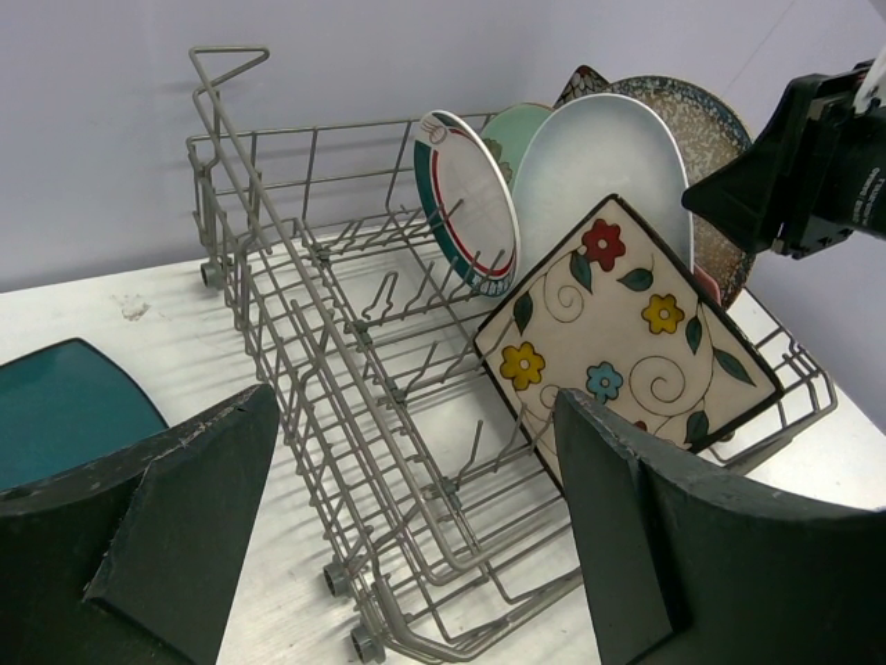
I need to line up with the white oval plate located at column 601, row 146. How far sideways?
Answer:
0.156 metres to the right
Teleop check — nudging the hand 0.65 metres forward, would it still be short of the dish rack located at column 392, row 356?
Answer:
No
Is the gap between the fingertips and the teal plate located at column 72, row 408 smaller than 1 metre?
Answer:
Yes
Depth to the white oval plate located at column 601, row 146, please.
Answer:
Approximately 0.490 metres
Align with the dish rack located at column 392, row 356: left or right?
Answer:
Left
